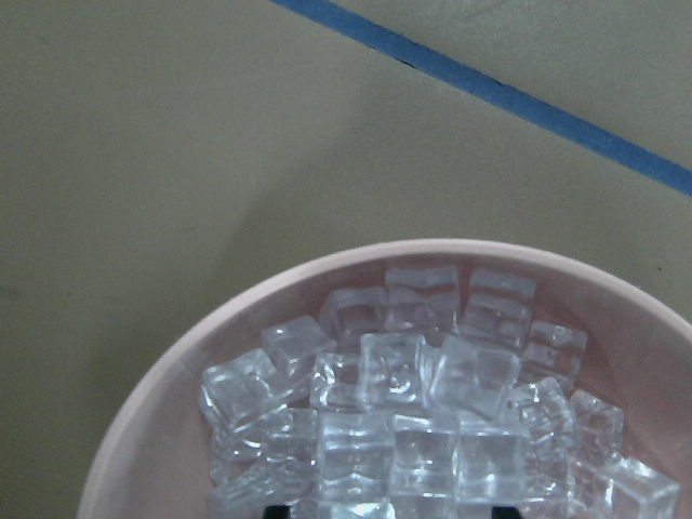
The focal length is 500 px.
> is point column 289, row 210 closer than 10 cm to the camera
no
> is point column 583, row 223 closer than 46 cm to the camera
yes
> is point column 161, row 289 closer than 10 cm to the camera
no
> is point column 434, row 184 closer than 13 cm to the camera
no
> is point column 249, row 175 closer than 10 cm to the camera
no
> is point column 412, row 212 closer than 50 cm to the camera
yes
